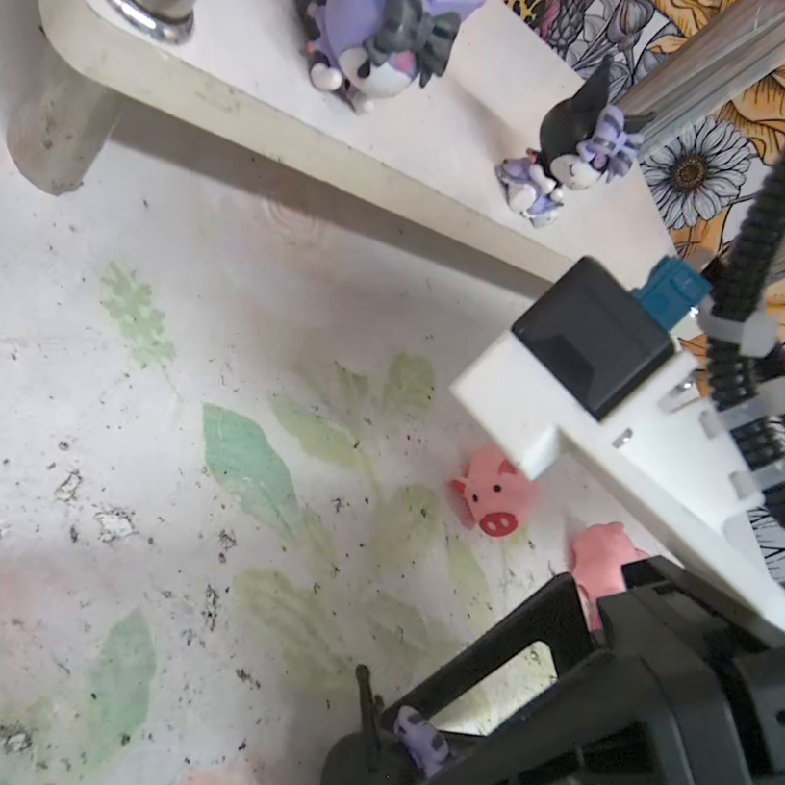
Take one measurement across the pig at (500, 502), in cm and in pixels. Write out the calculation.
Physical size ≈ 3.4 cm
Endpoints: (466, 469), (521, 523)
Size in pixels = sqrt((521 - 466)^2 + (523 - 469)^2) = 77 px
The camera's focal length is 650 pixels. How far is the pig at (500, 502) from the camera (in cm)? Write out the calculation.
Distance = focal length * physical size / size in pixels = 650 * 3.4 / 77 = 28.7 cm
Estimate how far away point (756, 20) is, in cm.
46.0
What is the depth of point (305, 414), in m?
0.25
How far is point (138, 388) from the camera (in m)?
0.20
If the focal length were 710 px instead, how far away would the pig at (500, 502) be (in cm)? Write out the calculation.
Distance = focal length * physical size / size in pixels = 710 * 3.4 / 77 = 31.4 cm
